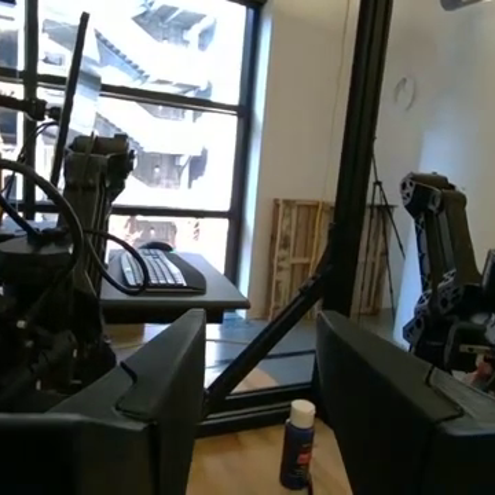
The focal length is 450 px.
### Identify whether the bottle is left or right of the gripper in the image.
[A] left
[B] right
[B]

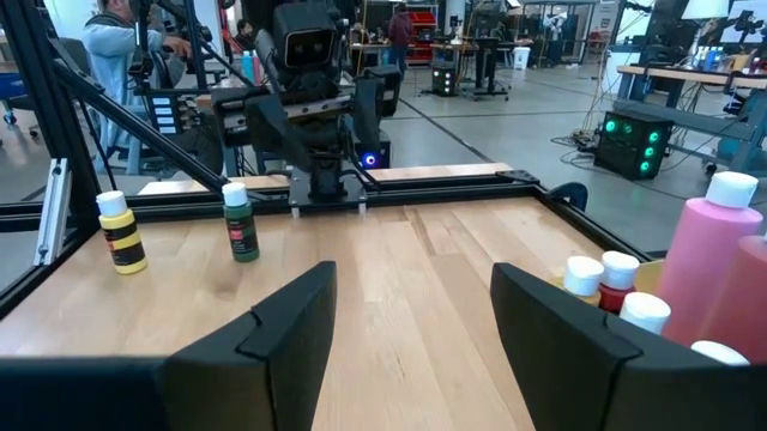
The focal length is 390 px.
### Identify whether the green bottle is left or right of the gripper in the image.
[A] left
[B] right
[A]

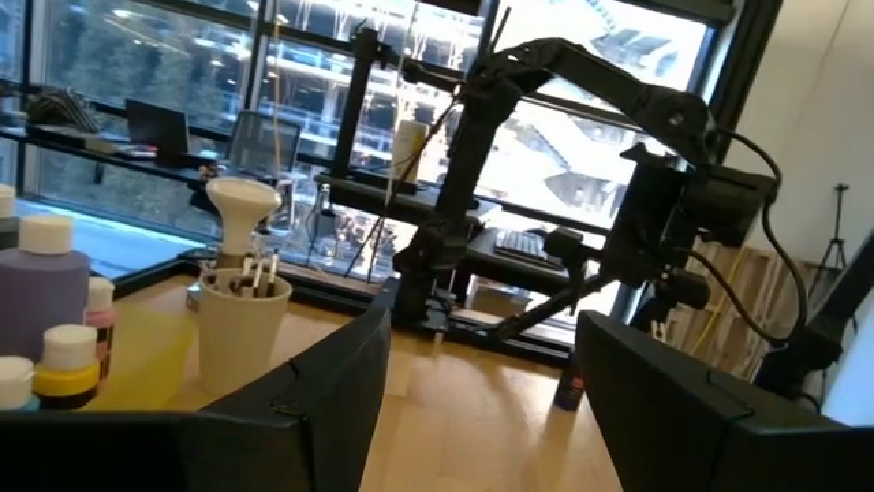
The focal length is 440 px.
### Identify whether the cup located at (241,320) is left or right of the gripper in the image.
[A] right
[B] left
[B]

